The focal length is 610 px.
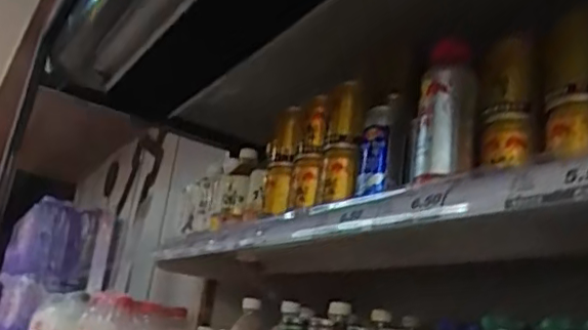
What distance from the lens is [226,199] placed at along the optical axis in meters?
0.994

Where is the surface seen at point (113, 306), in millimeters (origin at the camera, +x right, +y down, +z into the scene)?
(-381, 299, 1279)

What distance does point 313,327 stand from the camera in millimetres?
728

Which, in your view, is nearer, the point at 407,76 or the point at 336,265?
the point at 407,76

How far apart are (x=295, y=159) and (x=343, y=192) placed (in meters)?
0.135

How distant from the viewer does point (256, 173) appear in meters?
0.946

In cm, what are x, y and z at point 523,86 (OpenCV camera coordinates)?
(23.2, -7.9, 61.2)

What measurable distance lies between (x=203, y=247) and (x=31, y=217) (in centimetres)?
175.4

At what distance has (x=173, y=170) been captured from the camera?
1.726 m

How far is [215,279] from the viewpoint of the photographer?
4.179ft

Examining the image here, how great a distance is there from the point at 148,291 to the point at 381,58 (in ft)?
2.544

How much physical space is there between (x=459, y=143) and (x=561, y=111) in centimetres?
10.3

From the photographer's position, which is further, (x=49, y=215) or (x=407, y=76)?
(x=49, y=215)

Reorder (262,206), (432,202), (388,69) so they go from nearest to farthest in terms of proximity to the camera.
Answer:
(432,202), (262,206), (388,69)

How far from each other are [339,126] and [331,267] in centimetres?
37.5

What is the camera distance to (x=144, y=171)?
217.6 cm

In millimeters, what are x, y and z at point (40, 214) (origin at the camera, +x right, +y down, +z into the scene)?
(-1006, 197, 2407)

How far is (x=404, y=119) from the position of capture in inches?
29.69

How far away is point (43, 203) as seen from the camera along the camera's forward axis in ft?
7.545

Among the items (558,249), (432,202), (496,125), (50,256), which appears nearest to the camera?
(432,202)

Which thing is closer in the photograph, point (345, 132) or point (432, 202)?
point (432, 202)

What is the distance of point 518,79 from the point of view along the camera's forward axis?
2.024 ft

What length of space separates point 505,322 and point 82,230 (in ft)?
5.871
